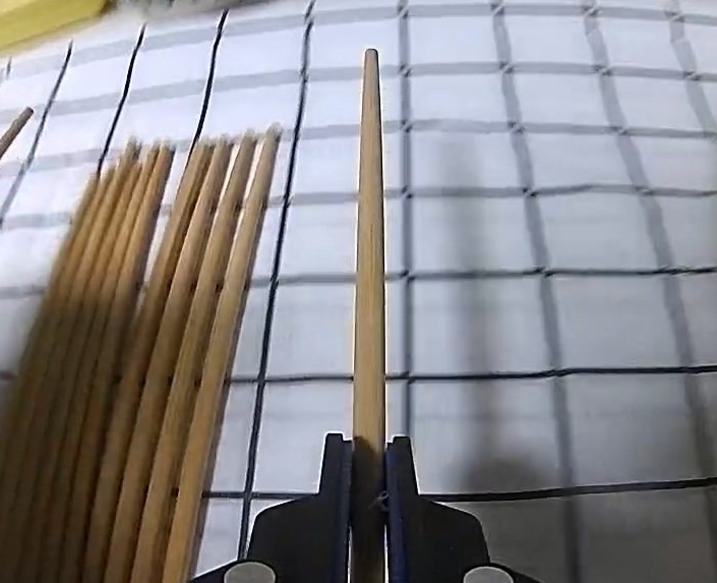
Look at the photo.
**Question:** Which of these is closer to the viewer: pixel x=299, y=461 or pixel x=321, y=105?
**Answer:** Looks like pixel x=299, y=461.

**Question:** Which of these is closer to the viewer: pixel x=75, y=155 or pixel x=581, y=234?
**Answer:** Looks like pixel x=581, y=234.

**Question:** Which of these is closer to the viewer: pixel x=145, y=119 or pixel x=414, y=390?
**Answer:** Looks like pixel x=414, y=390.

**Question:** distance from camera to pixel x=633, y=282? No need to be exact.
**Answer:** 8 in.

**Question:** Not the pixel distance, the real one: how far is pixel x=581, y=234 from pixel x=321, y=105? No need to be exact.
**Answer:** 5 in or so.

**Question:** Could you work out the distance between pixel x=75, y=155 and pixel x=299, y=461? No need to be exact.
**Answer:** Around 8 in, point to point.

